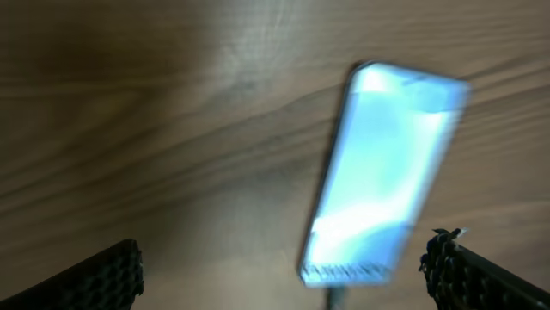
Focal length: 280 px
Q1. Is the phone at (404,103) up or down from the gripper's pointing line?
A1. up

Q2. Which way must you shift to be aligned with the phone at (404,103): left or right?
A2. right

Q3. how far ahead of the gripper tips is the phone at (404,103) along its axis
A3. 3.4 inches

